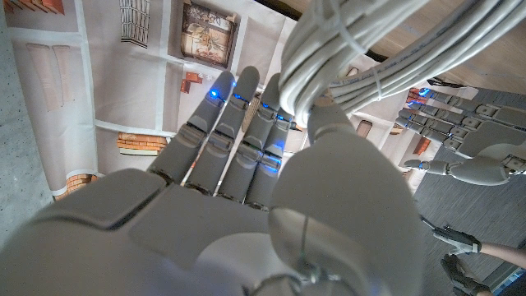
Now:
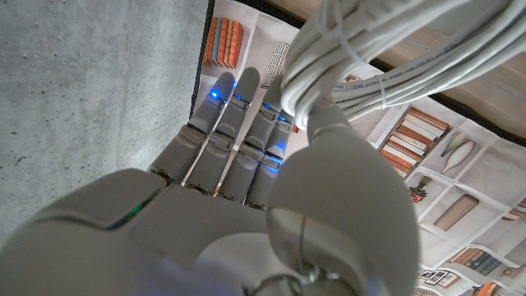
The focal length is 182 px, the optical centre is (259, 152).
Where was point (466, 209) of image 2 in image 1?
[365, 133]
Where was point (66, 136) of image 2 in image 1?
out of view
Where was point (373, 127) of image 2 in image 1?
[267, 70]
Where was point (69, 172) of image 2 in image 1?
out of view
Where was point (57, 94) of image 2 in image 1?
out of view
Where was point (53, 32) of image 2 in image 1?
out of view
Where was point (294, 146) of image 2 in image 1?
[192, 110]
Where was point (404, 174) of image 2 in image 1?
hidden
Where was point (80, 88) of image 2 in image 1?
out of view
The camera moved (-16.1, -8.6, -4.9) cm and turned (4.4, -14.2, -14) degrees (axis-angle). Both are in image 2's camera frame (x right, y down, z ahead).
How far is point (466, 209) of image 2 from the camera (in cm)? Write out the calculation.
In image 1: (365, 133)
Lens distortion: small
Without the rotation = (365, 133) rotated by (-4.4, 14.2, 14) degrees = (437, 182)
Parallax in x = 437 - 466 = -29 px
Pixels from centre = 437 - 259 = 178 px
Depth = (focal length × move right - pixels from centre × move ahead) / parallax = (182 × (-16.1) - 178 × (-4.9)) / (-29) = (-2930.2 - (-872.2)) / (-29) = -2058 / (-29) = 71.0 cm
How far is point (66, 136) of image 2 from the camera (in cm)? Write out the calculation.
In image 1: out of view, so can't triangulate
Depth ≈ 35.7 cm
